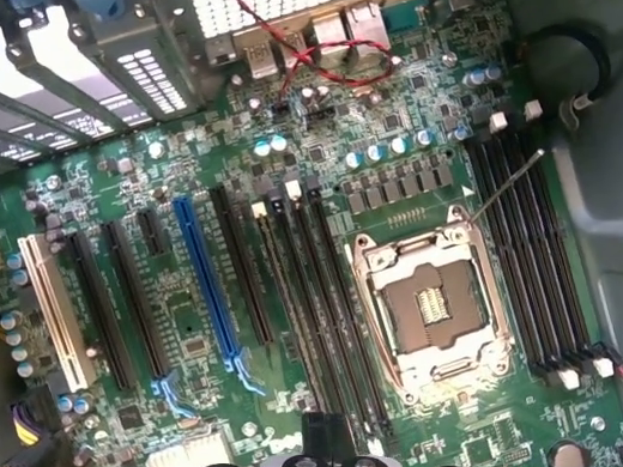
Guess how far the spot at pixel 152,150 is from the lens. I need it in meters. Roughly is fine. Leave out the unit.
0.25
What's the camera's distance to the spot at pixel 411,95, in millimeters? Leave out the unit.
269
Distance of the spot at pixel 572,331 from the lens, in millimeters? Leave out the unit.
279
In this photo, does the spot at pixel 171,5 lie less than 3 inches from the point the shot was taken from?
No.
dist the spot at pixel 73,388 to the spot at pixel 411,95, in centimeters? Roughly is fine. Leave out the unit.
24
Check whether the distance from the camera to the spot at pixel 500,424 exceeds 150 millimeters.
Yes.
